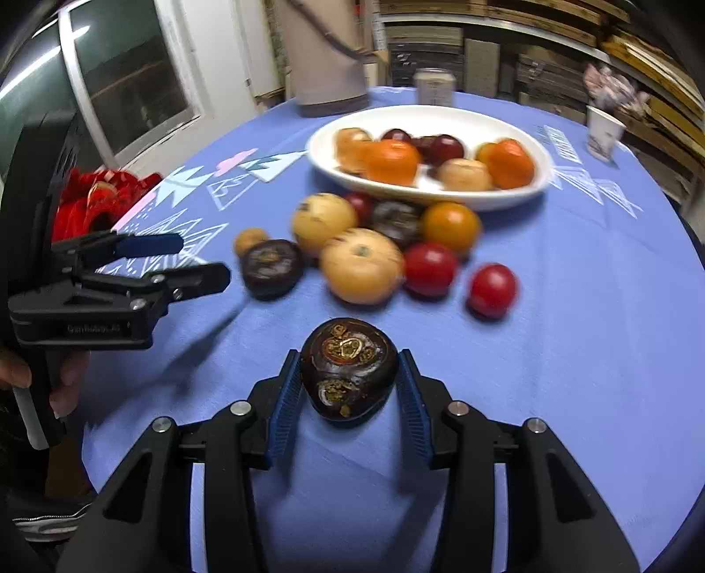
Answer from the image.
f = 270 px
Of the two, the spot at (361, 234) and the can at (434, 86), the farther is the can at (434, 86).
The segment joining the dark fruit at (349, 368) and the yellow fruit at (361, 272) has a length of 2.2 inches.
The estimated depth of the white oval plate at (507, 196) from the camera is 6.2 inches.
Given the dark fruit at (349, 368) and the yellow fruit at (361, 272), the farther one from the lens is the yellow fruit.
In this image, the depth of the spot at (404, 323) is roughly 5.9 inches.
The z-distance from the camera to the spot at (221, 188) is 12.1 inches.
